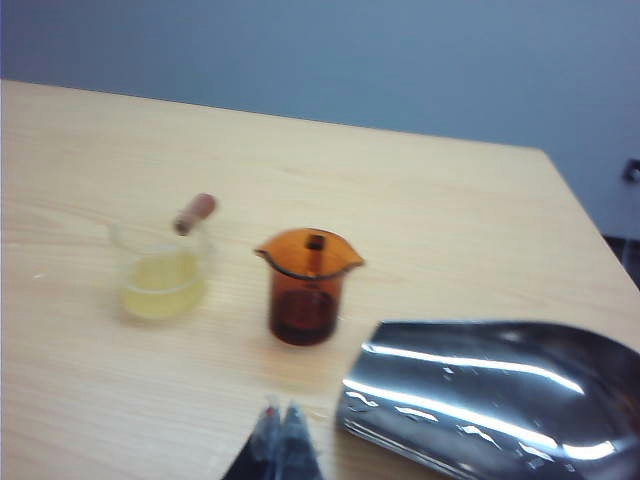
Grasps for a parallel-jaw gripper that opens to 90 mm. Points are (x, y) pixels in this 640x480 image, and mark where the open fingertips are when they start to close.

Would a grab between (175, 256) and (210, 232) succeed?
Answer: No

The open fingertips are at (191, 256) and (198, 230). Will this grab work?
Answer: No

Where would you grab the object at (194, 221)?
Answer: [[166, 228], [232, 250]]

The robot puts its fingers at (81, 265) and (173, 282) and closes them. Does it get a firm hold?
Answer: No

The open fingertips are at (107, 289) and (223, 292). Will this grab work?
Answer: Yes

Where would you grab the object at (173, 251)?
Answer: [[116, 279], [221, 293]]

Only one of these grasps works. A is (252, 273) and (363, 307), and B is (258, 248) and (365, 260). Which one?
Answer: A

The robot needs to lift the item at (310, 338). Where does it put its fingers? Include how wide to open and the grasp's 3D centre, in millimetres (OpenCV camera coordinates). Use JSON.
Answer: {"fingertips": [[242, 280], [373, 292]], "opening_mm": 90, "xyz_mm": [-12, 33, 311]}

